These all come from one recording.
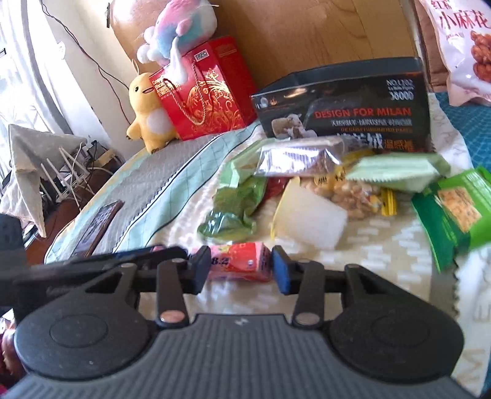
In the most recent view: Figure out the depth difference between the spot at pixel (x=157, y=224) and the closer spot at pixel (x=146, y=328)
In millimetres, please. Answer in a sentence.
The range offset of the spot at pixel (x=157, y=224) beyond the spot at pixel (x=146, y=328) is 211 mm.
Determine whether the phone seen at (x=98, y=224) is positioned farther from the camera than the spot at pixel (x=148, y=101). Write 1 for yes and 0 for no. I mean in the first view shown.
0
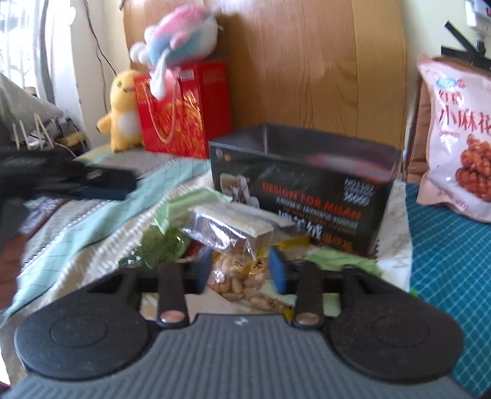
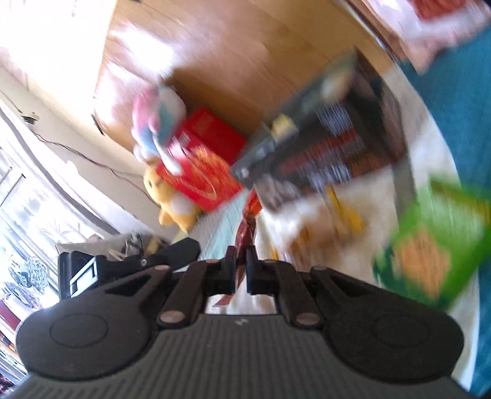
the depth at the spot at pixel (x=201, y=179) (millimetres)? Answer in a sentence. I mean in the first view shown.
The spot at pixel (x=201, y=179) lies at roughly 318 mm from the camera.
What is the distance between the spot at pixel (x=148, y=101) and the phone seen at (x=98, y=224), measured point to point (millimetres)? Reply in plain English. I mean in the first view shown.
Straight-line distance, the spot at pixel (x=148, y=101) to the phone seen at (x=98, y=224): 316 mm.
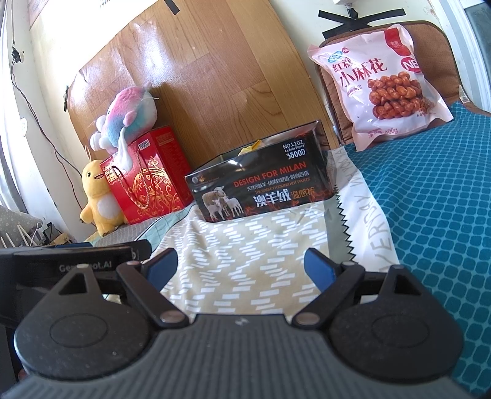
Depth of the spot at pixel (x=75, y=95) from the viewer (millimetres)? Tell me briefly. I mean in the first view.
The spot at pixel (x=75, y=95) sits 628 mm from the camera.
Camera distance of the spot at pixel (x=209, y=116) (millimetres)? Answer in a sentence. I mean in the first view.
The range from the camera to the spot at pixel (x=209, y=116) is 467 mm.
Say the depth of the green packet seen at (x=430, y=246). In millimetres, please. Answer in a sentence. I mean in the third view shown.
The distance between the lens and the green packet seen at (x=430, y=246) is 86 mm.
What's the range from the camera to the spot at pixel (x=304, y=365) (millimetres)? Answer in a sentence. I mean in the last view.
The spot at pixel (x=304, y=365) appears at a camera distance of 39 mm.
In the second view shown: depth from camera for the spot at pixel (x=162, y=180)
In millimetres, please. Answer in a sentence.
The z-distance from the camera to the spot at pixel (x=162, y=180) is 358 mm.
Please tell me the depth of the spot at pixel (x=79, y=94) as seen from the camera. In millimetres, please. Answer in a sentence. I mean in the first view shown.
The image puts the spot at pixel (x=79, y=94) at a depth of 613 mm.
